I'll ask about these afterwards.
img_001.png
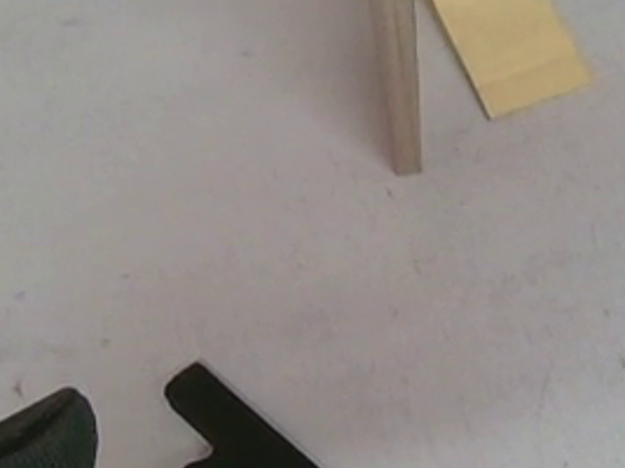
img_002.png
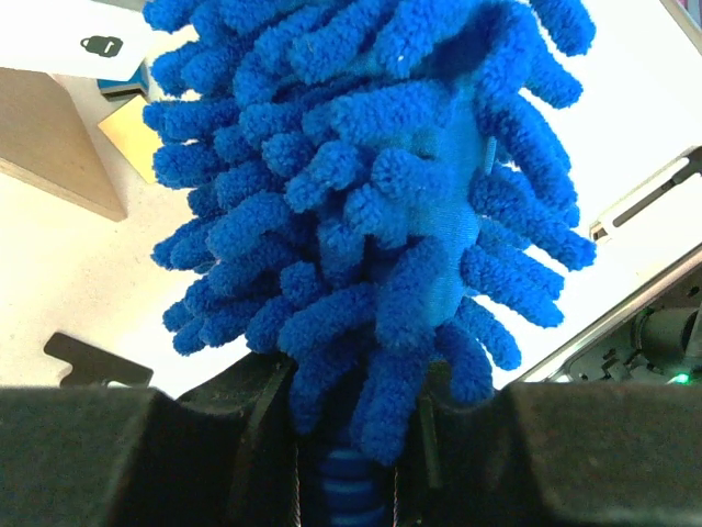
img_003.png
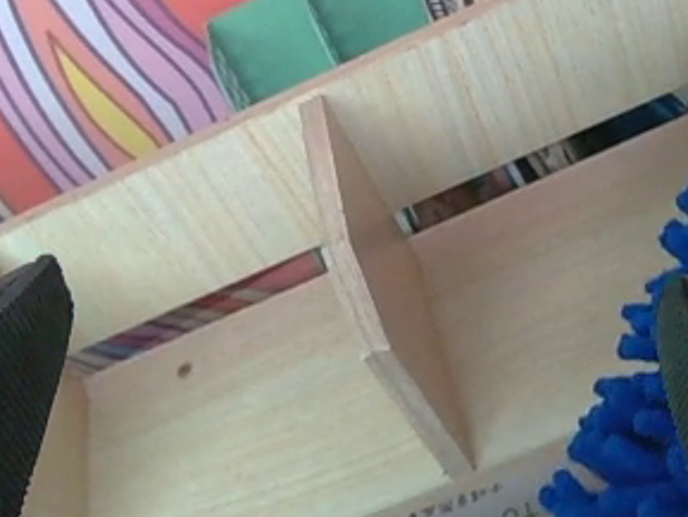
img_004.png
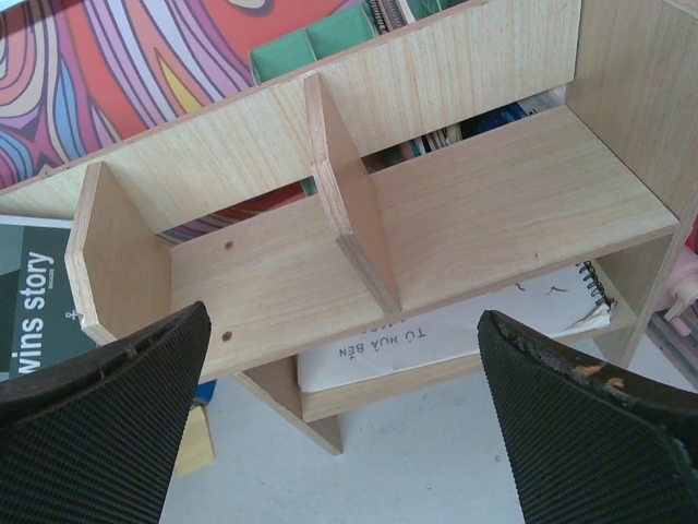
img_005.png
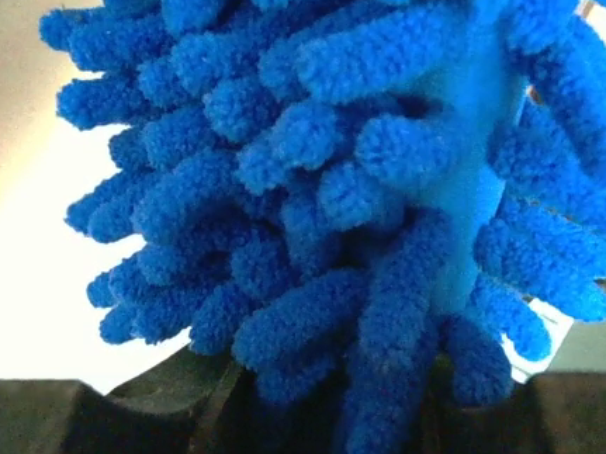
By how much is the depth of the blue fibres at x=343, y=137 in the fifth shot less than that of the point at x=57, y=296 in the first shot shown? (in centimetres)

33.2

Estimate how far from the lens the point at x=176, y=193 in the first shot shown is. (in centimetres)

41.5

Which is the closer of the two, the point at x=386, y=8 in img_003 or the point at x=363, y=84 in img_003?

point at x=363, y=84 in img_003

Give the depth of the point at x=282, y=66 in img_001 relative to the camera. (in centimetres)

43.6

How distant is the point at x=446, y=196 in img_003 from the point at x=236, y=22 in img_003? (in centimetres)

29.7

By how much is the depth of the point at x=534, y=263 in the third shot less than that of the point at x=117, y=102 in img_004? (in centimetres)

14.7

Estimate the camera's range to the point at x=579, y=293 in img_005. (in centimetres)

7.6

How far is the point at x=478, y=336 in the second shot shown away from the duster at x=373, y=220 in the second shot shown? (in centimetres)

3.7

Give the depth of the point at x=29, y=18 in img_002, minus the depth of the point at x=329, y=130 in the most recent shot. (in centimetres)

6.6

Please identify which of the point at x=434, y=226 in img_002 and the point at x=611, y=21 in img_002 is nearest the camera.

point at x=434, y=226 in img_002

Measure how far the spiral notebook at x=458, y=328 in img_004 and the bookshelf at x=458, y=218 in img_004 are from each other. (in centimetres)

11.5

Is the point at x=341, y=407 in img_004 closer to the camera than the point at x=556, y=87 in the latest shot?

No

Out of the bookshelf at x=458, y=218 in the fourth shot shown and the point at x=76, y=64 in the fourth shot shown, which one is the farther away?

point at x=76, y=64 in the fourth shot shown

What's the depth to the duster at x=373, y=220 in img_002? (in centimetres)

7.5

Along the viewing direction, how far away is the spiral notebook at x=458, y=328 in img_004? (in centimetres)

39.1

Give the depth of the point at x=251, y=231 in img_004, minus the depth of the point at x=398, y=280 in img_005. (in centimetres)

31.4

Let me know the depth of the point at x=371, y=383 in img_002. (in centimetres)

8.2

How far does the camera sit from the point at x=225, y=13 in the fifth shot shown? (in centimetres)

7.6

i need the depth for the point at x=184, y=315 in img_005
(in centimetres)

9.1

